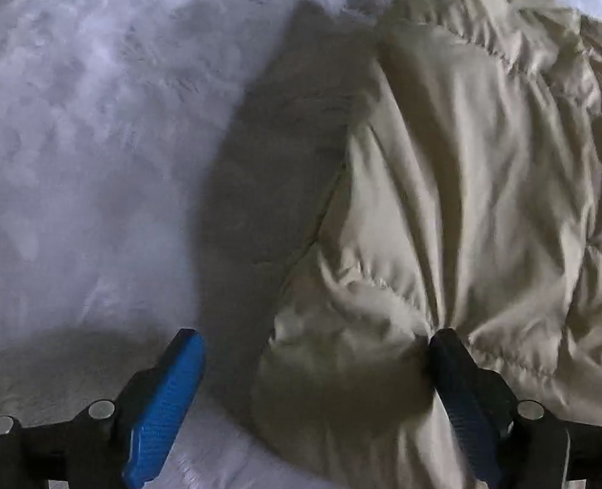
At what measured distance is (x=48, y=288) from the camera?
136 mm

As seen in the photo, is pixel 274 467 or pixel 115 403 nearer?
pixel 115 403

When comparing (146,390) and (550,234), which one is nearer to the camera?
(146,390)

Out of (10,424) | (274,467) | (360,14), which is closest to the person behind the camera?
(10,424)

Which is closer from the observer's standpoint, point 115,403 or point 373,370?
point 115,403

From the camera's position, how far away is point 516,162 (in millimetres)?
120

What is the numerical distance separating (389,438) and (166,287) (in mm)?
101

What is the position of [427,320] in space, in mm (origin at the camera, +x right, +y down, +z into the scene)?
(39, 24, 111)

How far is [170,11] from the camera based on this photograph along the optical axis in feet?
0.658

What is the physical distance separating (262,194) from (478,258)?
95 mm

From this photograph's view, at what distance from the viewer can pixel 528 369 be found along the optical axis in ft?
0.354

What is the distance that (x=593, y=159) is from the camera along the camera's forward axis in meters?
0.116

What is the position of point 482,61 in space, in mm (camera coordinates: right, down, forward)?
(74, -75, 128)

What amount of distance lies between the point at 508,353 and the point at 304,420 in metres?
0.071

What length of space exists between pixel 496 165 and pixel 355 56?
11.7cm

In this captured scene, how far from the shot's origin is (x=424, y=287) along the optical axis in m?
0.113

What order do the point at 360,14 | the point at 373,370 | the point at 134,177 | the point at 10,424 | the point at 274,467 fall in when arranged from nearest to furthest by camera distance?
1. the point at 10,424
2. the point at 373,370
3. the point at 274,467
4. the point at 134,177
5. the point at 360,14

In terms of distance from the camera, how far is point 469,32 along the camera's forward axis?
132mm

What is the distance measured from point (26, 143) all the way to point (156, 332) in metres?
0.125

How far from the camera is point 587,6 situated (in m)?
0.230

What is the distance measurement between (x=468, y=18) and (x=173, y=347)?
0.175 meters

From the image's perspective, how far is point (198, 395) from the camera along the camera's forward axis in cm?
13.1

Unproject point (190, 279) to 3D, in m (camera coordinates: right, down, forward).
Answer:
(-0.045, 0.014, 0.148)
